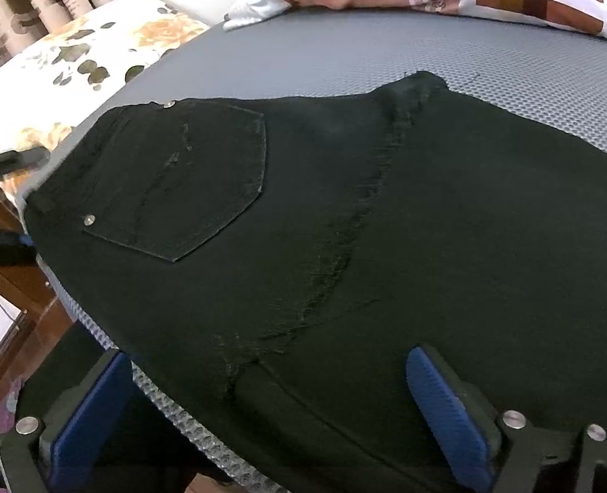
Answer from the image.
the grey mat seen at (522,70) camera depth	22.5 cm.
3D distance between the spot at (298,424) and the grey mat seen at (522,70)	31.4 cm.
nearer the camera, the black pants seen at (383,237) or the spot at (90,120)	The black pants seen at (383,237).
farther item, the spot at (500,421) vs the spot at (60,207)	The spot at (60,207).
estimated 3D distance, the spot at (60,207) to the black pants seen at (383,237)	25.5 cm.
